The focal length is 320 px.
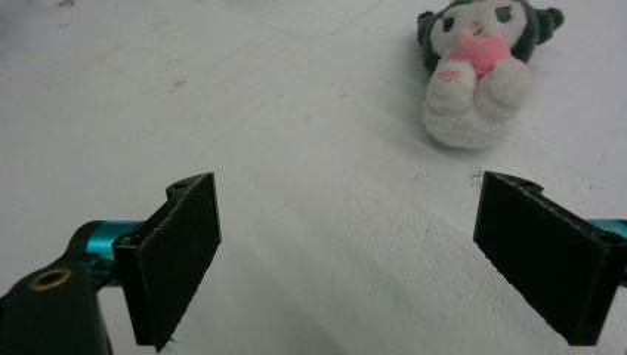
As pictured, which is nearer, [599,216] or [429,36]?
[599,216]

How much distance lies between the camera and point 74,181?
7.70 inches

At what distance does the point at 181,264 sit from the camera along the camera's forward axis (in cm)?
7.7

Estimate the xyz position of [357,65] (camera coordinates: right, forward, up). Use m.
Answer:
(0.033, 0.243, 0.084)

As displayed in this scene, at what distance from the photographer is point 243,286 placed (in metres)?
0.149

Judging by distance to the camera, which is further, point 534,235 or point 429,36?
point 429,36

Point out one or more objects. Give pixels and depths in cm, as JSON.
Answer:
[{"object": "plush toy", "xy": [473, 70], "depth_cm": 15.3}]

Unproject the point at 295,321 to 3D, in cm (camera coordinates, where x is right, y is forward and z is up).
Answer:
(-0.8, 13.8, -6.2)

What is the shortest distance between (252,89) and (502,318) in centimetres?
20.2

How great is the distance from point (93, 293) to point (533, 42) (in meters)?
0.222

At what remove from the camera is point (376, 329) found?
13.4 centimetres

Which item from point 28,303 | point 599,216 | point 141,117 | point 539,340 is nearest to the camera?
point 28,303

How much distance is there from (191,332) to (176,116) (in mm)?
142

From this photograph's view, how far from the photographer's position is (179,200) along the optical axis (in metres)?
0.080

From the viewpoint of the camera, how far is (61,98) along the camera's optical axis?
0.247 m

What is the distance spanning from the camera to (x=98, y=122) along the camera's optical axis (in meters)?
0.225

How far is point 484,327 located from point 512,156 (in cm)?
10.0

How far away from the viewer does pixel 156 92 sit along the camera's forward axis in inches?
9.43
